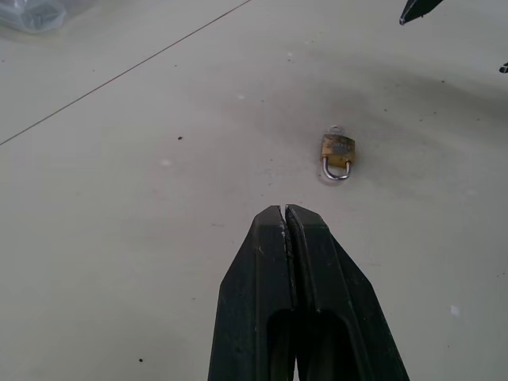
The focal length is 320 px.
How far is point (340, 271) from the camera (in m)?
0.066
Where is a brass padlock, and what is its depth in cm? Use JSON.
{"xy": [337, 150], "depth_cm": 21.8}
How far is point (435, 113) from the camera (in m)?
0.267
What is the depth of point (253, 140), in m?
0.228
